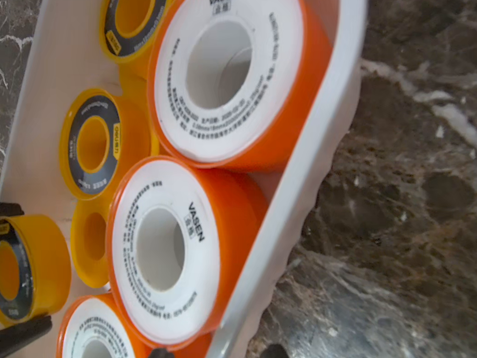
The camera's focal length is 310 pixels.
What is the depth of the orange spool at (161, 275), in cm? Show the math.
Real span ≈ 7.1 cm
Edge pixels: (139, 335), (203, 169)
Span in the image = √((203 − 139)² + (335 − 169)²) = 178 px
Depth = focal length × real span ÷ span in the image = 310 × 7.1 ÷ 178 = 12.4 cm
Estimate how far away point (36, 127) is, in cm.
18.2
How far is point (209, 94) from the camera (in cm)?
12.4
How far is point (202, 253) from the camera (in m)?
0.112
